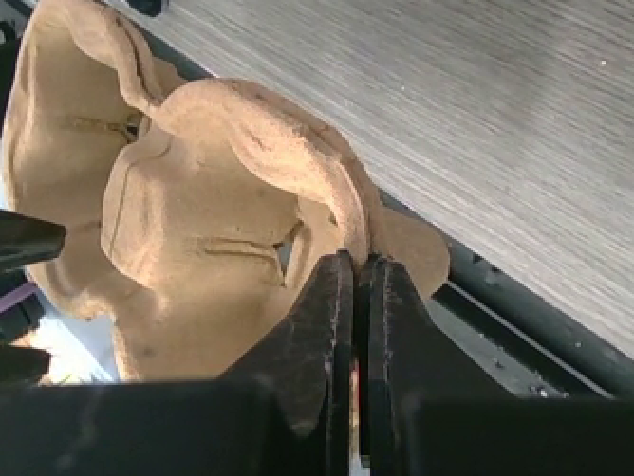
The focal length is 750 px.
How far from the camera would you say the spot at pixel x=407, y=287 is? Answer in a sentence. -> The distance from the camera to the spot at pixel x=407, y=287 is 12.0 centimeters.
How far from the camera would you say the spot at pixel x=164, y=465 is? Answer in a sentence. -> The distance from the camera to the spot at pixel x=164, y=465 is 3.9 centimeters.
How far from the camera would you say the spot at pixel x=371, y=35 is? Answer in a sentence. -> The distance from the camera to the spot at pixel x=371, y=35 is 30.1 centimeters.
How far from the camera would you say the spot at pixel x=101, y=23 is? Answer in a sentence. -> The distance from the camera to the spot at pixel x=101, y=23 is 23.2 centimeters.
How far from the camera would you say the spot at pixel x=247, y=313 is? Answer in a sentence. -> The distance from the camera to the spot at pixel x=247, y=313 is 23.2 centimeters.
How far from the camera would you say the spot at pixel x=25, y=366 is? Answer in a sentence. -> The distance from the camera to the spot at pixel x=25, y=366 is 26.0 centimeters.
